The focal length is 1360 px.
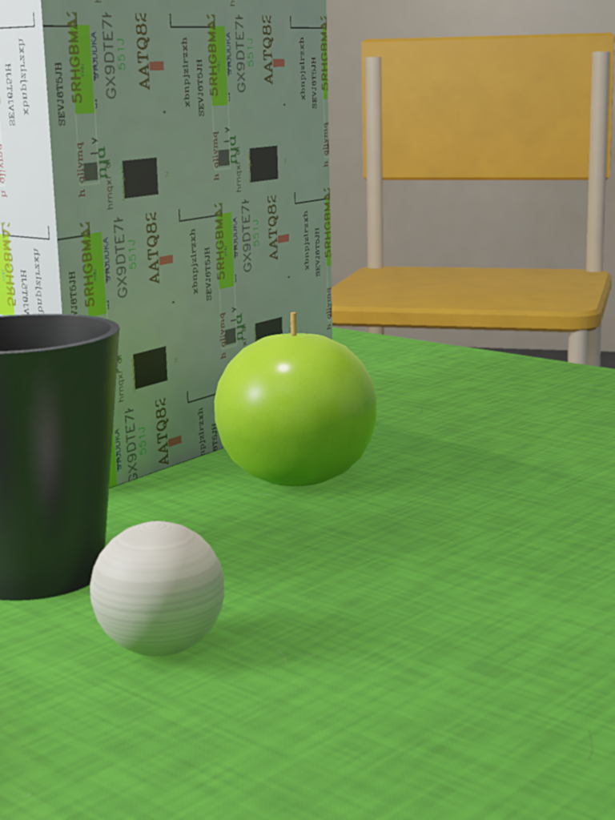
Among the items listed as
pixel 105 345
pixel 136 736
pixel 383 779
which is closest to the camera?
pixel 383 779

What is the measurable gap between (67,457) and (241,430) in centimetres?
12.3

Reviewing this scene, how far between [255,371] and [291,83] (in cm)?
17.2

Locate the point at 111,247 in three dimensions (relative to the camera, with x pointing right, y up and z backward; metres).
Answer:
(-0.085, 0.071, -0.594)

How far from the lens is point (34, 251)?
0.578m

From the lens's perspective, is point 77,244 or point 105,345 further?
point 77,244

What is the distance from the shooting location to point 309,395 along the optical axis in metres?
0.576

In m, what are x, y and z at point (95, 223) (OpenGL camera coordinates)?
(-0.091, 0.080, -0.584)

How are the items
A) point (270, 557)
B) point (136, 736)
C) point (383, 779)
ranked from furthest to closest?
point (270, 557) > point (136, 736) > point (383, 779)

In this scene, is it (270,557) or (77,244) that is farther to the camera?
(77,244)

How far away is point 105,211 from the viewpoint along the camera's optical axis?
0.588 metres

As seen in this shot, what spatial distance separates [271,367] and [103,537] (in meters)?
0.117

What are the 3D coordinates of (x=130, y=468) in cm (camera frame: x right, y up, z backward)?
(-8.1, -2.7, -62.2)

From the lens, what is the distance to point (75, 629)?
461 mm

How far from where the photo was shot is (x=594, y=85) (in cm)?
223.3

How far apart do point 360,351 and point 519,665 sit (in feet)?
1.577

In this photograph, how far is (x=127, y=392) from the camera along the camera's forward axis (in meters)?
0.614

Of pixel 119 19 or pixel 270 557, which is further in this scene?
pixel 119 19

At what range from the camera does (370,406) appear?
0.595 m

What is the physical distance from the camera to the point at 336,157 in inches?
154.66

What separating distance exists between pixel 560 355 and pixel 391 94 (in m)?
1.650

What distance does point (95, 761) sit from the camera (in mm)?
374

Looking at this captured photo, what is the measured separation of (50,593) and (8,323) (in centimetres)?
10.7
